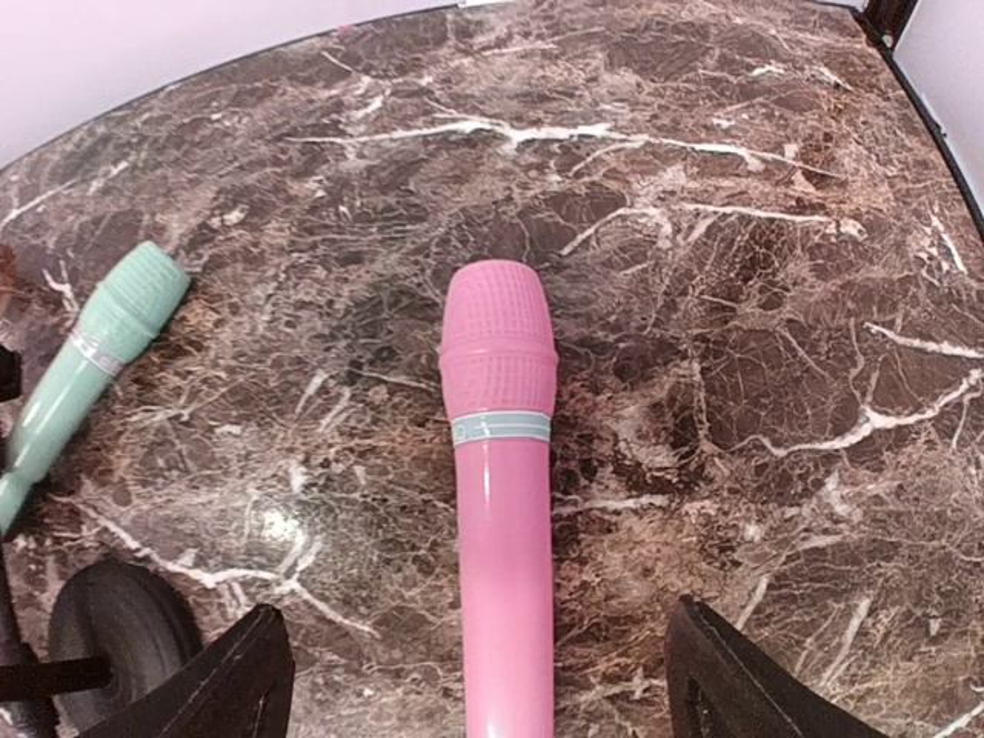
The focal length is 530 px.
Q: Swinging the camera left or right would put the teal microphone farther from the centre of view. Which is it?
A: Right.
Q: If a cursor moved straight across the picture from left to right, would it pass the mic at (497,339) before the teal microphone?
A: No.
